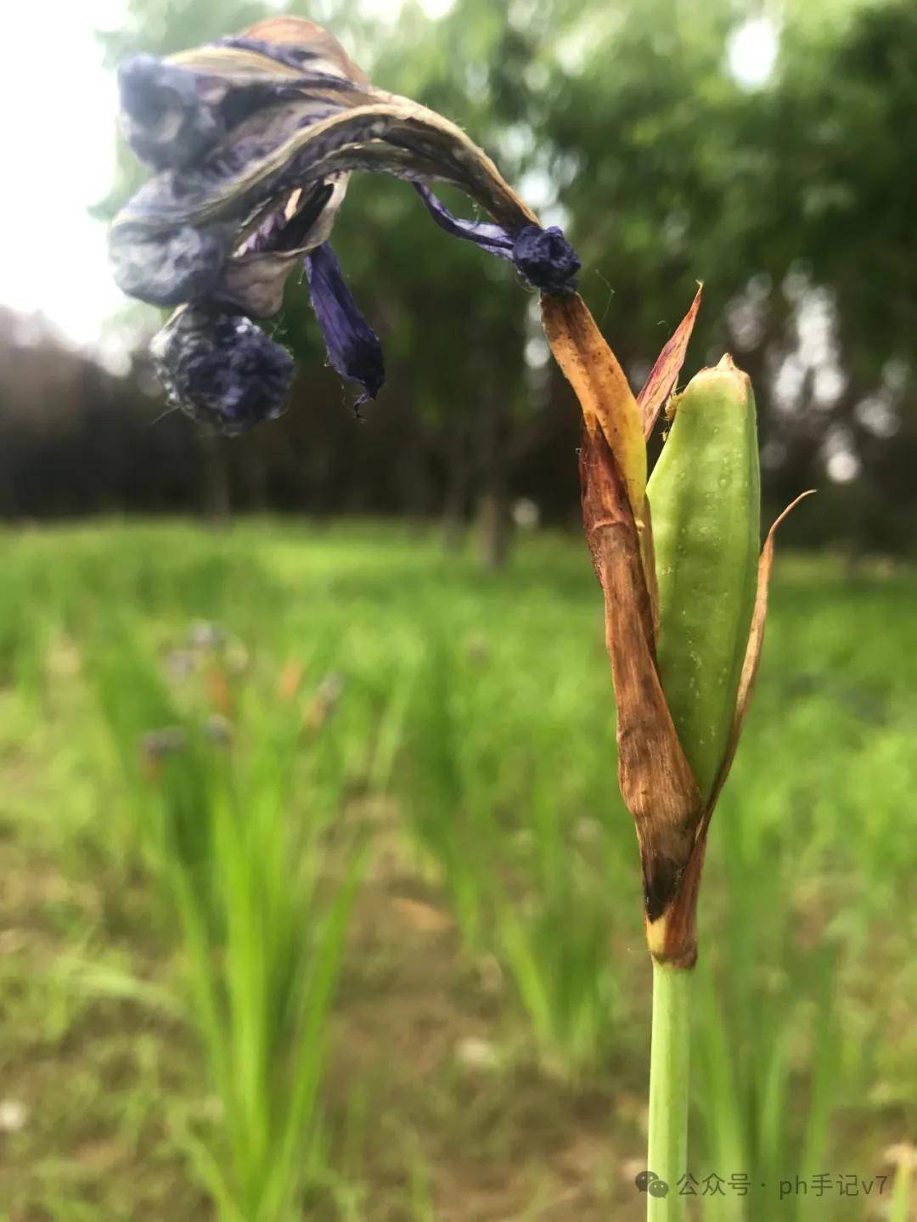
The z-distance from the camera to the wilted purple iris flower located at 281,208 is 139 mm.
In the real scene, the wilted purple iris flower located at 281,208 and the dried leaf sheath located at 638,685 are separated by 55 mm, point to point.
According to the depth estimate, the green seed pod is 132 mm from the camera.
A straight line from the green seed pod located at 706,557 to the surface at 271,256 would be 49 mm long.
